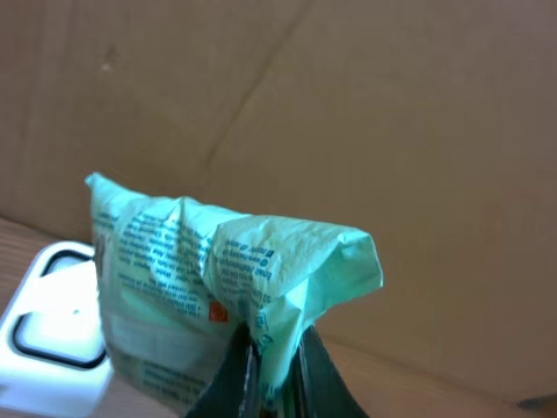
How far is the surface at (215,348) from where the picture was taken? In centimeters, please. The camera is separated from the surface at (215,348) by 10.1 cm.
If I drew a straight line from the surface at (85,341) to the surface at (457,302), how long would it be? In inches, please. As the crow flies, the surface at (85,341) to the surface at (457,302) is 15.6 in.
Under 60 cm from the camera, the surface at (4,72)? Yes.
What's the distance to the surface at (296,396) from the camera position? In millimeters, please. The distance between the lens and the surface at (296,396) is 72 mm.
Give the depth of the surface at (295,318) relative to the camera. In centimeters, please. The distance between the lens and the surface at (295,318) is 8.0 cm.
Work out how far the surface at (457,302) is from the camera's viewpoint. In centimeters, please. The surface at (457,302) is at a depth of 44.9 cm.
